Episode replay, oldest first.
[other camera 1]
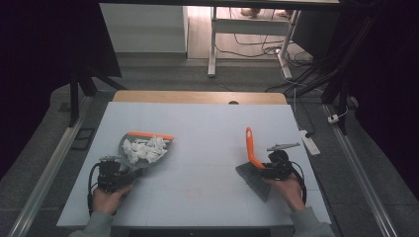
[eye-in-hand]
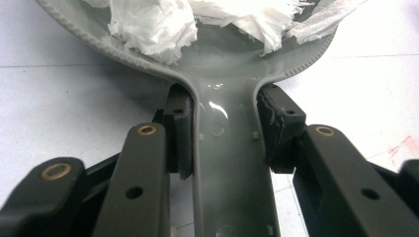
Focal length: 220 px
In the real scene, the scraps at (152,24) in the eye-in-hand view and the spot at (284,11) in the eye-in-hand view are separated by 6 cm, point to point.
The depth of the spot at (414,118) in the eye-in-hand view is 21 cm.
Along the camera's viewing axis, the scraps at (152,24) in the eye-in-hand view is 9 cm out.
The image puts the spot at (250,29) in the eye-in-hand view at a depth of 11 cm.
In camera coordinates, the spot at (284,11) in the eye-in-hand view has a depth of 10 cm.
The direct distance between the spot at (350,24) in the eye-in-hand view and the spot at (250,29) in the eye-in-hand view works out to 18 cm.
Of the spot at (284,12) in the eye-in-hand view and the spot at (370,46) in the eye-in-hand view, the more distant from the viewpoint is the spot at (370,46) in the eye-in-hand view.
